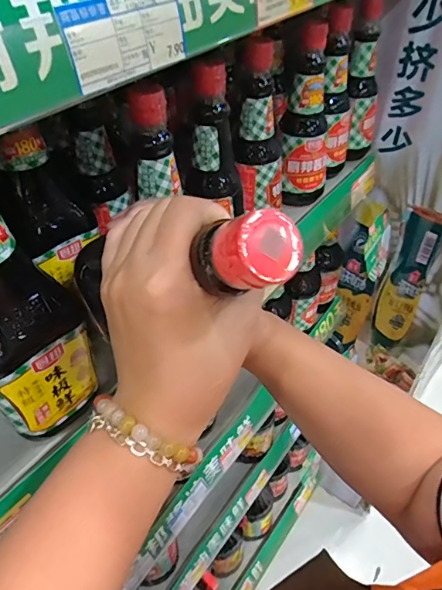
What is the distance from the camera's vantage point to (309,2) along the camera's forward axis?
0.344 m

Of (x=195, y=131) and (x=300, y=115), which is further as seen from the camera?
(x=300, y=115)

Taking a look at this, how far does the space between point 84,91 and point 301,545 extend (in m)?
1.265

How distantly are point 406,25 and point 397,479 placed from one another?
57.8 centimetres

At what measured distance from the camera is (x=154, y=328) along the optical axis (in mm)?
209

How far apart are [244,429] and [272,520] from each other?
61.0 centimetres

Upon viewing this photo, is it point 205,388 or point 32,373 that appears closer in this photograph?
point 205,388

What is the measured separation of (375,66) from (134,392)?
0.610 meters

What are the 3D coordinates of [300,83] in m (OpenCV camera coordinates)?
(0.091, -0.243, 0.518)

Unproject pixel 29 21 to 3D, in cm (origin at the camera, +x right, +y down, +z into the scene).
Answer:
(-8.2, -11.7, 19.1)

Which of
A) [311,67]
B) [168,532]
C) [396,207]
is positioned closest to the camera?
[311,67]

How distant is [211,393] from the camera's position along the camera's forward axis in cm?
22.8

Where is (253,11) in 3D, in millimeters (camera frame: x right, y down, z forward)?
(21, -188, 298)

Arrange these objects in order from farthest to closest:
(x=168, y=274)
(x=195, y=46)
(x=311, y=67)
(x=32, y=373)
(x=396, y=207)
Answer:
(x=396, y=207)
(x=311, y=67)
(x=32, y=373)
(x=195, y=46)
(x=168, y=274)

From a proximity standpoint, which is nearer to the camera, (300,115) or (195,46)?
(195,46)

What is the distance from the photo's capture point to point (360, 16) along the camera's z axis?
57.8 centimetres

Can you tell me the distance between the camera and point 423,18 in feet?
1.947

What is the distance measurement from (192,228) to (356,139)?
54.2 centimetres

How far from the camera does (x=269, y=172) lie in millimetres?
511

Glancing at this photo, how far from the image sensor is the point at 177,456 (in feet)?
0.740

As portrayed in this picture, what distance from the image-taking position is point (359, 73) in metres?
0.622

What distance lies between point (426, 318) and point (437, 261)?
0.425 feet

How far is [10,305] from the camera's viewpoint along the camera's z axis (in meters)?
0.293
